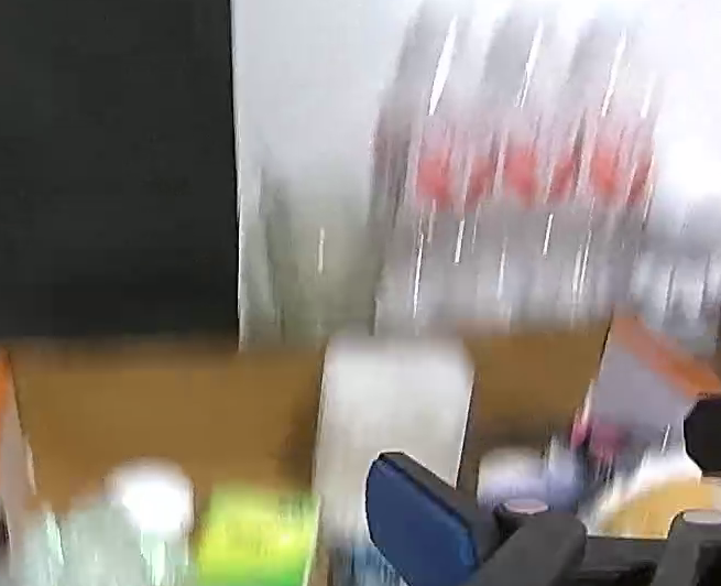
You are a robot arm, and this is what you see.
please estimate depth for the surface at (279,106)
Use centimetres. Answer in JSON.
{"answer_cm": 51.4}
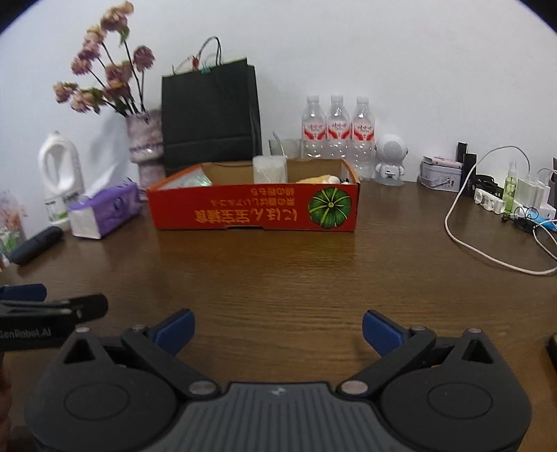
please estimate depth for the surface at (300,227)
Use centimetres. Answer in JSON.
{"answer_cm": 36.5}
